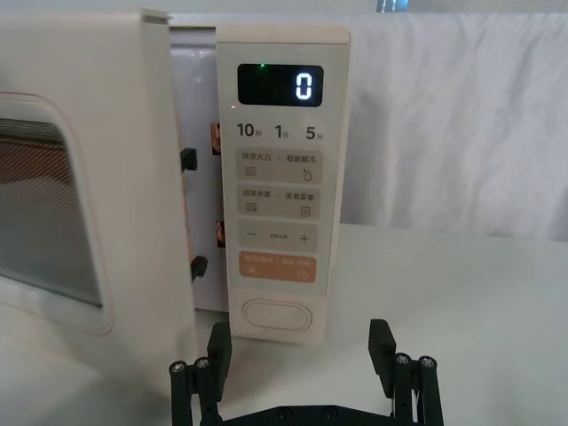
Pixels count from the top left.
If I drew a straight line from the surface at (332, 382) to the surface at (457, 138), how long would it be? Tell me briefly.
That's roughly 447 mm.

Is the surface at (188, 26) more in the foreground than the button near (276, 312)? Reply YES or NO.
YES

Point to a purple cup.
I can't see the purple cup here.

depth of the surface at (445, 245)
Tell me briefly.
491 mm or so.

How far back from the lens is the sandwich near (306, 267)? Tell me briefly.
This image doesn't seem to have a sandwich in it.

